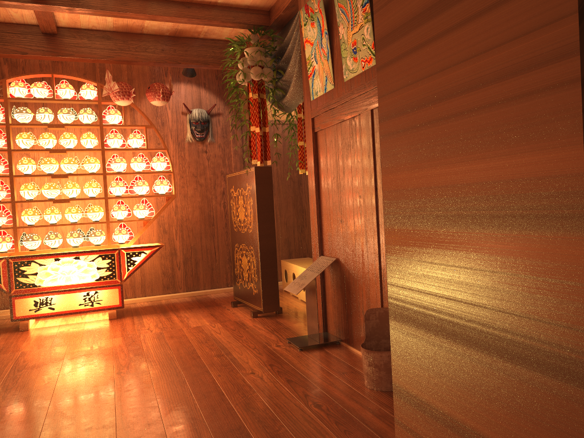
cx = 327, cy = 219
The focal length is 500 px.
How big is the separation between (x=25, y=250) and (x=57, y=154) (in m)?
1.09

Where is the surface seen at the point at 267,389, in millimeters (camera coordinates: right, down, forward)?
(-298, 856, 2526)

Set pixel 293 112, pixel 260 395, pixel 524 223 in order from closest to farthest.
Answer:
pixel 524 223 < pixel 260 395 < pixel 293 112

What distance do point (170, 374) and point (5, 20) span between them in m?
3.25

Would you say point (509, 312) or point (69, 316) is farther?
point (69, 316)

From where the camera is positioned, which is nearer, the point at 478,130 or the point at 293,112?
the point at 478,130

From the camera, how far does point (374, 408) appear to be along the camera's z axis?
2232 mm

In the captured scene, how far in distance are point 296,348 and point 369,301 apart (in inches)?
25.8

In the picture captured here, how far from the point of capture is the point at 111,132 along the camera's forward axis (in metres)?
4.72

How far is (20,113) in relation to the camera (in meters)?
4.32

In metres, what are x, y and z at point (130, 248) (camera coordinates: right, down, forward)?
(-1.78, 0.27, 4.56)

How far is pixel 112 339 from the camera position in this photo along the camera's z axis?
3.74m

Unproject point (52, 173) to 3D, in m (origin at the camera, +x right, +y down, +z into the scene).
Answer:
(-2.43, -0.40, 4.46)

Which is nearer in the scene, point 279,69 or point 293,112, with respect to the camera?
point 279,69

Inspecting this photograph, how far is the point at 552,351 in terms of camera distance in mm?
249

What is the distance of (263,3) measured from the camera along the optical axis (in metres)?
4.00

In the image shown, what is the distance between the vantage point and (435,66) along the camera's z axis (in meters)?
0.32

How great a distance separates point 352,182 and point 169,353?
162cm

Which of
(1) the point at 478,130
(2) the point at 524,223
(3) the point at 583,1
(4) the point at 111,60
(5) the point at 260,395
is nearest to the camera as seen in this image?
(2) the point at 524,223

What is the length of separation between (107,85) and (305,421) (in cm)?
354

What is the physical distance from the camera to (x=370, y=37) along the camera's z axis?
2615 mm

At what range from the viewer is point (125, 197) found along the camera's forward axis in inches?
184

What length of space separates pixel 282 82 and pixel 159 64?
1344 millimetres
